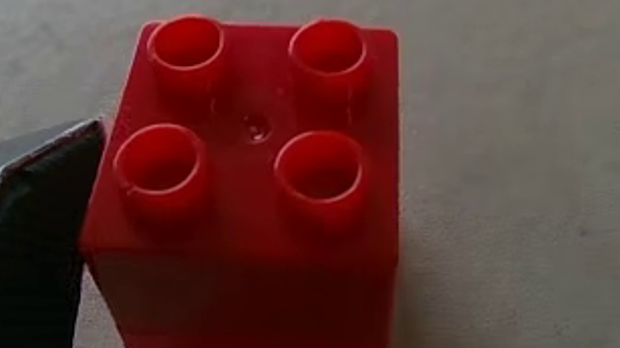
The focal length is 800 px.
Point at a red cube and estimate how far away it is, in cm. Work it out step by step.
Location: (252, 208)
Endpoints: (90, 199), (400, 211)
Size in the image = √((400 - 90)² + (211 - 199)²) = 310 px
True size ≈ 3.2 cm
Distance from the camera = focal length × true size / size in the image = 800 × 3.2 / 310 = 8.3 cm
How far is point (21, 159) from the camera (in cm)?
8.1
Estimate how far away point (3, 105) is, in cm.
13.2
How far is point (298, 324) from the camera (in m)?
0.089
